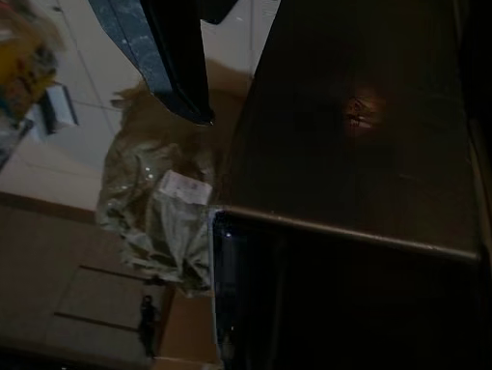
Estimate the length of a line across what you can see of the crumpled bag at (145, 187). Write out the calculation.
Physical size ≈ 27.0 cm
Edge pixels: (101, 185), (211, 190)
Size in pixels = √((211 - 101)² + (190 - 185)²) = 110 px
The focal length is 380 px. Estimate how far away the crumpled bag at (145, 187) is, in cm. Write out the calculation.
Depth = focal length × physical size / size in pixels = 380 × 27.0 / 110 = 93.3 cm
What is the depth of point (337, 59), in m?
0.082
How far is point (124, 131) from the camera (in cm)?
96.3
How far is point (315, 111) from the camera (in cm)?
7.3
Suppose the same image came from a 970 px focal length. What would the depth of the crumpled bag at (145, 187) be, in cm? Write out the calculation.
Depth = focal length × physical size / size in pixels = 970 × 27.0 / 110 = 238.1 cm
